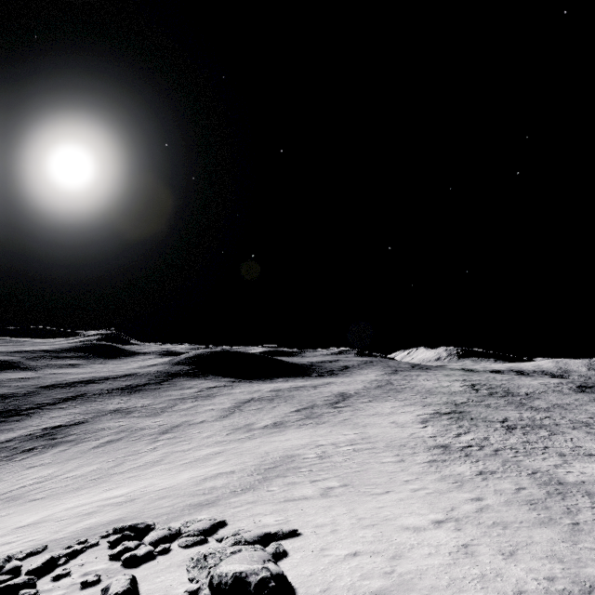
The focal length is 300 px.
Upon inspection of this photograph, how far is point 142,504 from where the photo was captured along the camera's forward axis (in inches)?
685

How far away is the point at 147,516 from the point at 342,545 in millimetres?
11091

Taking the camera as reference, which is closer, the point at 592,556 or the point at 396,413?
the point at 592,556

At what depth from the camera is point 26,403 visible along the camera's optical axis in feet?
214

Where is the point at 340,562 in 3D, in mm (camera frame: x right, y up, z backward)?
(1184, -7270, -8148)

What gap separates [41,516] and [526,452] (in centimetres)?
3364

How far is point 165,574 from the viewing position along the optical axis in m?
8.64

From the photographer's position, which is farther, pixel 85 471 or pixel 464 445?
pixel 85 471

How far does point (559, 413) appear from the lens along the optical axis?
137 feet

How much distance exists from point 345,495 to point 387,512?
303 cm

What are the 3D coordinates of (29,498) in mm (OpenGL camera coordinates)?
(-22131, -16607, -24547)

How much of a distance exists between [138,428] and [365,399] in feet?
125

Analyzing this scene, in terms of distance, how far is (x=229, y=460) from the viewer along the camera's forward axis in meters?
25.9

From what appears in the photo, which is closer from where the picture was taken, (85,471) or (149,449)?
(85,471)

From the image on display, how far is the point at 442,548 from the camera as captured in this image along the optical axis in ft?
28.0

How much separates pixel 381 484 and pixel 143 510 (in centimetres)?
1287

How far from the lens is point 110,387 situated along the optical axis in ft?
255

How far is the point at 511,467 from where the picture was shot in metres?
18.1

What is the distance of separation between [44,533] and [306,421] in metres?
29.0

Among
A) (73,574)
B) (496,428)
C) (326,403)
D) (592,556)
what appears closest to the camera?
(592,556)

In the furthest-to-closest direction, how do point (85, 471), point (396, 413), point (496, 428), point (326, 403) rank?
point (326, 403) > point (396, 413) > point (496, 428) > point (85, 471)

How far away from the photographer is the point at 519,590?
21.1 ft

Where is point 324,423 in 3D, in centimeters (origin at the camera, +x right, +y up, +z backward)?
(352, -1616, -3816)
